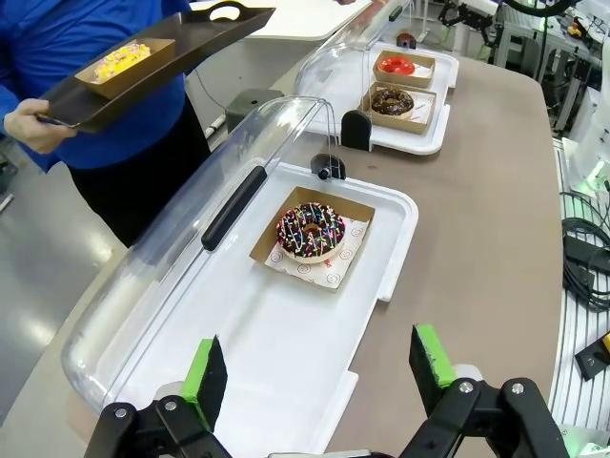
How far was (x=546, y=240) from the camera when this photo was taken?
1.521 feet

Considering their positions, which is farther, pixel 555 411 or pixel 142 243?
pixel 555 411

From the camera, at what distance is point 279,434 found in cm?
34.3

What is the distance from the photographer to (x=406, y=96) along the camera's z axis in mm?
654

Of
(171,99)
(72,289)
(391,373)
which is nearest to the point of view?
(391,373)

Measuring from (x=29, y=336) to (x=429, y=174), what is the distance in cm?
204.2

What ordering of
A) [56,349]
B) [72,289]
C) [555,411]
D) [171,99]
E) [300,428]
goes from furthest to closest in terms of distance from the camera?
[72,289] > [56,349] > [171,99] > [555,411] > [300,428]

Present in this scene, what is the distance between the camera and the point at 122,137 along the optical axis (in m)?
0.620

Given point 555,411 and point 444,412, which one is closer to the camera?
point 444,412

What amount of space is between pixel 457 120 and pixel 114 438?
0.753 metres

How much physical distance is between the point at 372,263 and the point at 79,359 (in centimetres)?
37.0

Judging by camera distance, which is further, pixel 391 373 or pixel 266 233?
pixel 266 233

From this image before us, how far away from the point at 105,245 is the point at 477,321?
1894 millimetres

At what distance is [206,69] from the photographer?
112.57 inches

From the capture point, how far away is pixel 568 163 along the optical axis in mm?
744

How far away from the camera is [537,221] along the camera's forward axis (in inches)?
19.15

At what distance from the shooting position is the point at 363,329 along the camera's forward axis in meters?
0.395

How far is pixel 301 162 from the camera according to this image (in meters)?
0.587

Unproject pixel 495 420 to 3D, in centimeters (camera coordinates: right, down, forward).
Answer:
(5.9, 5.8, 8.4)

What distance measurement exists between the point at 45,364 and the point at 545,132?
84.29 inches

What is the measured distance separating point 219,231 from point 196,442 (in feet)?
0.696

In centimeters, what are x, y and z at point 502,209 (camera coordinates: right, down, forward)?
(33.0, -4.1, 50.8)

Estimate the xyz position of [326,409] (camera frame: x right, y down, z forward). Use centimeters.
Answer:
(2.4, 18.9, 33.9)
